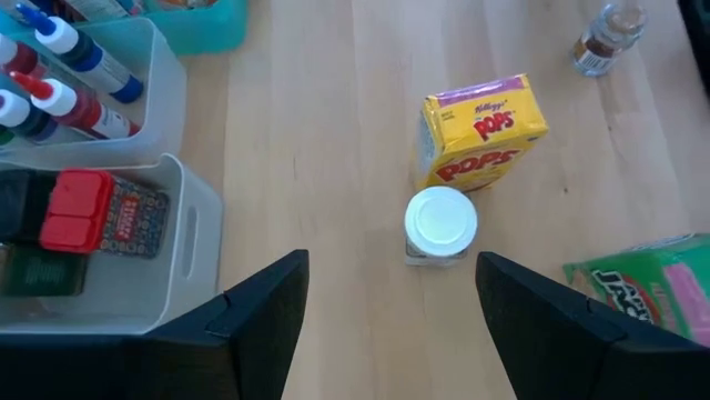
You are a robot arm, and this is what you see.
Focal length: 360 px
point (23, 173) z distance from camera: 28.9 centimeters
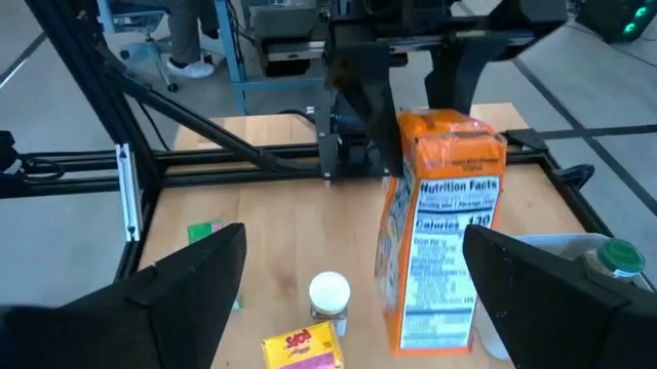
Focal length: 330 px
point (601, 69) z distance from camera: 245.4 centimeters
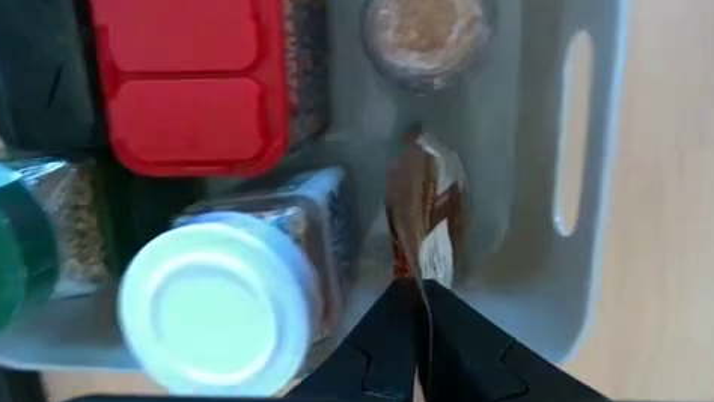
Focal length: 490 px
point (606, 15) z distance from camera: 11.6 centimeters
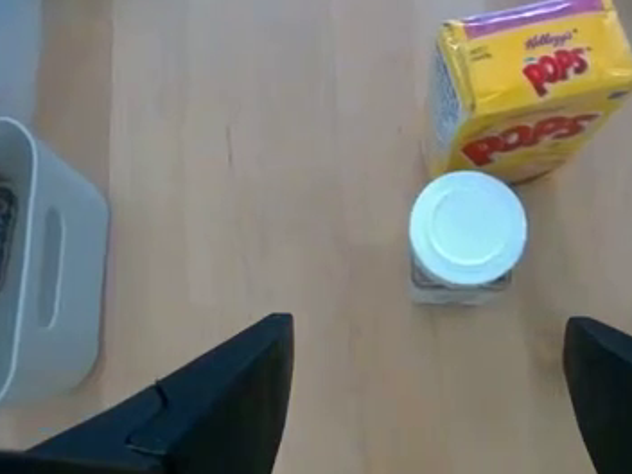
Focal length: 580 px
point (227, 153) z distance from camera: 35.4 centimeters
